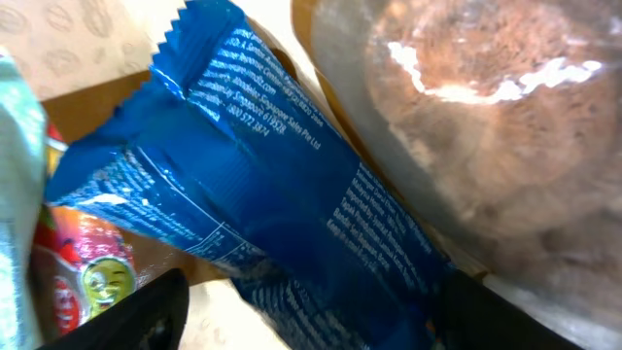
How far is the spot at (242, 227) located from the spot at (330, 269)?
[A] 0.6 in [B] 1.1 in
[B]

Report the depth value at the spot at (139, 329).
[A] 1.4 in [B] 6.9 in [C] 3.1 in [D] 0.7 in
[C]

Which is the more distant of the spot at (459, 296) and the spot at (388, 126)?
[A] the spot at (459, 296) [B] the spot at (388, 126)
[B]

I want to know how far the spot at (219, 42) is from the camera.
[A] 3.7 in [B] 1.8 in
[A]

